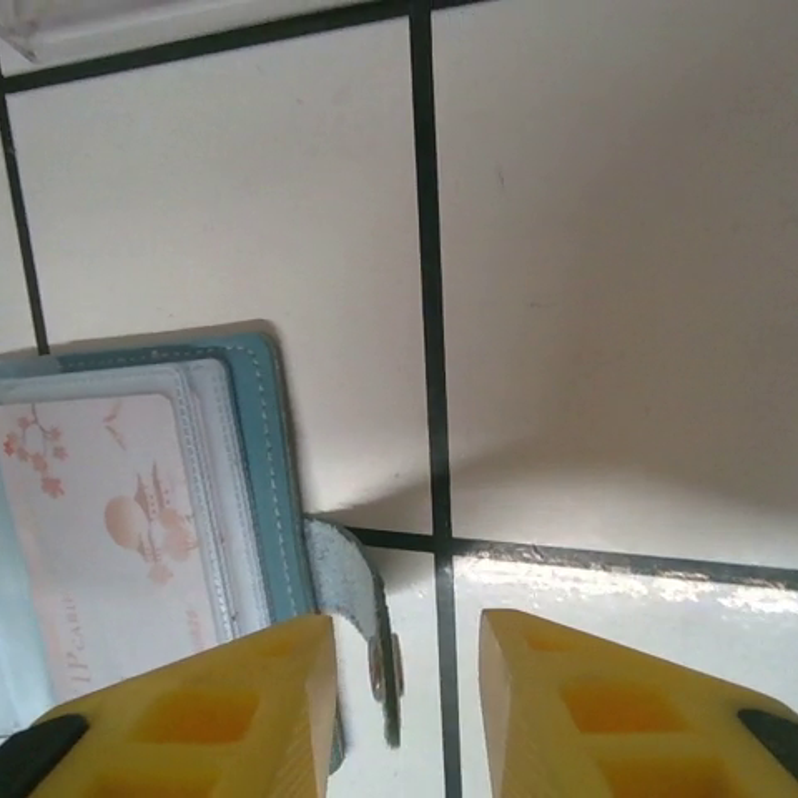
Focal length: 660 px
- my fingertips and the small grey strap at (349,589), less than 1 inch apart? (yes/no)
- no
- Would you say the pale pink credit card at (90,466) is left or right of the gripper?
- To reach the pale pink credit card at (90,466), the hand has to go left.
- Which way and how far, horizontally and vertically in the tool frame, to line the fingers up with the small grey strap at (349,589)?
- The sideways and vertical offset from the gripper's axis to the small grey strap at (349,589) is 1.1 cm to the left and 2.7 cm down.
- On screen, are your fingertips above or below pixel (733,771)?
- In the photo, the fingertips are above pixel (733,771).
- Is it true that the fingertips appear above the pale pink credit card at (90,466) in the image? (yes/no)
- No.
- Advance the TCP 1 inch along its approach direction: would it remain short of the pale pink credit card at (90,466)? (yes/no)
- yes
